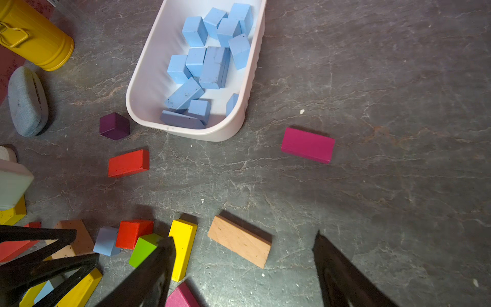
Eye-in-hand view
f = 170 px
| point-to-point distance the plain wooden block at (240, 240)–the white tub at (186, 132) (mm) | 133 |
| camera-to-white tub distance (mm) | 197 |
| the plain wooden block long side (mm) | 74 |
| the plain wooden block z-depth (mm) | 203 |
